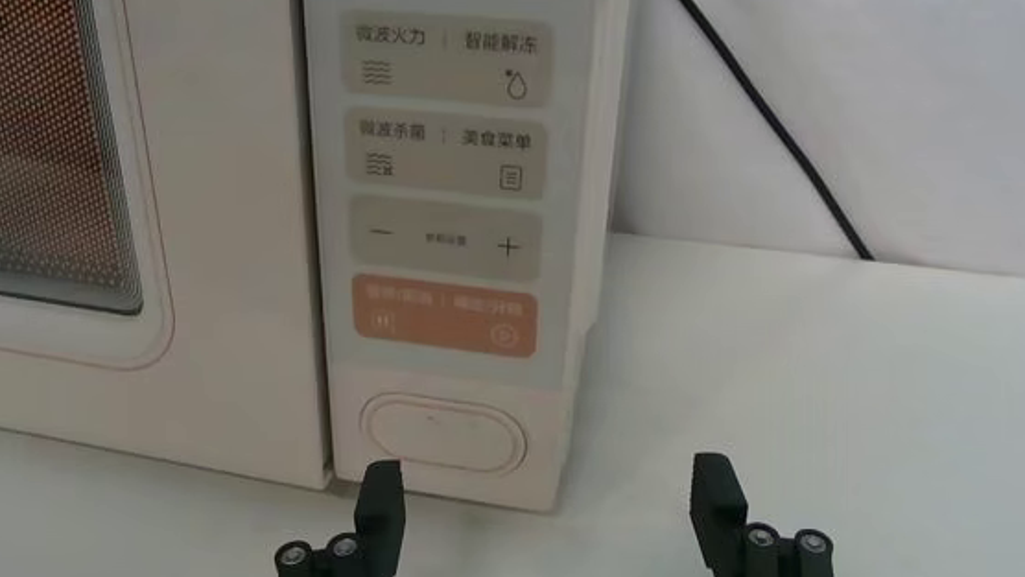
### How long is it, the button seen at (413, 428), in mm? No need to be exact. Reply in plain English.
About 56 mm, I think.

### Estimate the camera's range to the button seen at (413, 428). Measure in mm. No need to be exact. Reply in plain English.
Depth: 243 mm.

